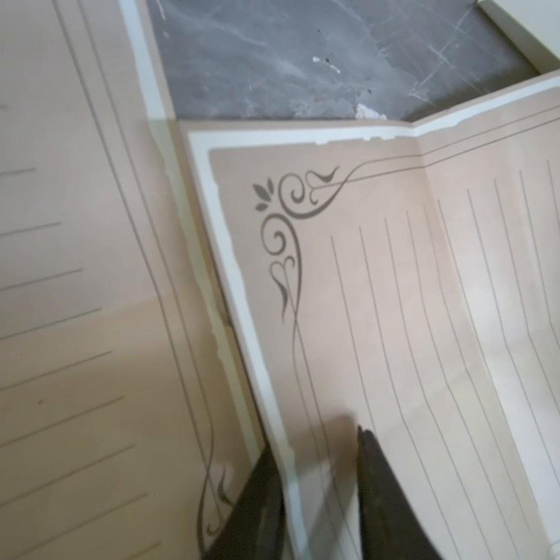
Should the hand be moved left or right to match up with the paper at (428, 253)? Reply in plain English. Right, judging by the image.
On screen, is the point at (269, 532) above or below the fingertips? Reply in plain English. In the picture, the point at (269, 532) is below the fingertips.
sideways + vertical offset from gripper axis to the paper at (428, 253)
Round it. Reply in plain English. You'd move 0.04 metres to the right and 0.04 metres up.
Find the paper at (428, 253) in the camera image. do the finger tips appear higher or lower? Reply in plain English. The finger tips are lower in the camera image.
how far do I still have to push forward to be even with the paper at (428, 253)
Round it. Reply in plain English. About 0.05 metres, forward only.
